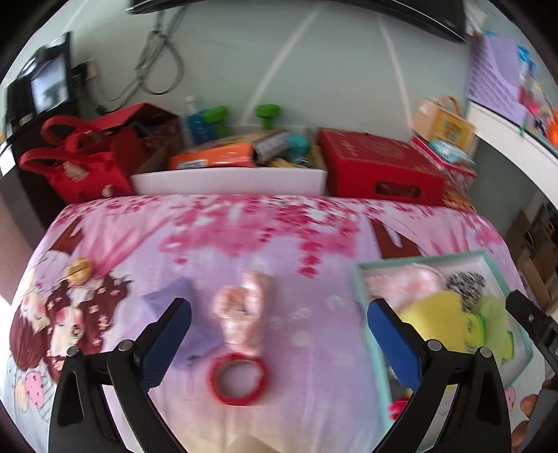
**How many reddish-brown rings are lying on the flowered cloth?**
There is one reddish-brown ring lying on the flowered cloth.

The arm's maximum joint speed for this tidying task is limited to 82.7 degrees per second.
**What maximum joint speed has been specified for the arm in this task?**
82.7 degrees per second

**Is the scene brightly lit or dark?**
The scene is brightly lit.

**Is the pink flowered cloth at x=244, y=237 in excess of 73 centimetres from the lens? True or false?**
false

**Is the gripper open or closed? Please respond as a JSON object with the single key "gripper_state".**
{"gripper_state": "open"}

